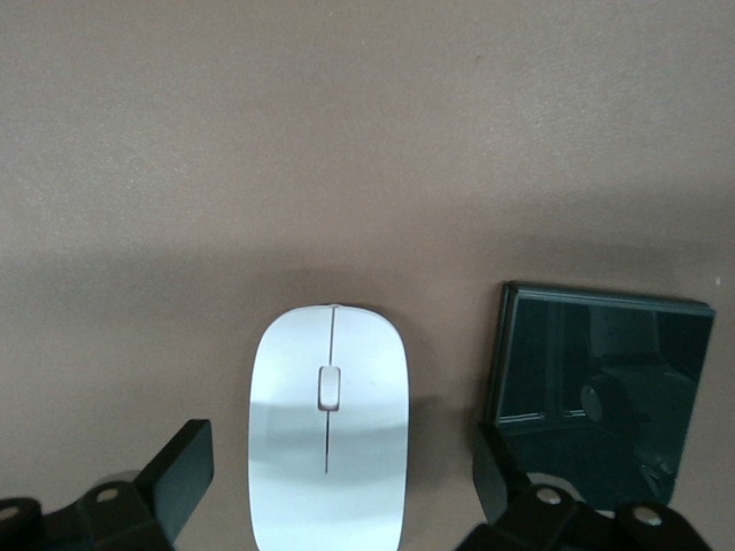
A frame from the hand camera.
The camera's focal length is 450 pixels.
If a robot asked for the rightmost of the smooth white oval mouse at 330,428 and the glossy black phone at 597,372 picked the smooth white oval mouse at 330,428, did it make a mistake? yes
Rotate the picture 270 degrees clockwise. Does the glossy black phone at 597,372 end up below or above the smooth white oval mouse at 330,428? above
